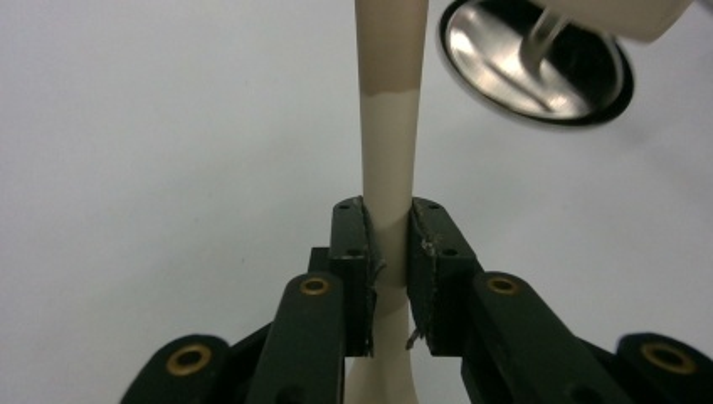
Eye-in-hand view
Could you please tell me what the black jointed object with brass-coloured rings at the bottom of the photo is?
A robotic gripper
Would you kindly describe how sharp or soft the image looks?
The image is a little soft, with some blur toward the edges.
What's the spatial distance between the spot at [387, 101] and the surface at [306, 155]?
approx. 0.135 m
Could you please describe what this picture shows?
A black two-jawed gripper holds a long beige handle-like object above a plain pale surface, with a shiny round metallic object with a dark rim at the upper right.
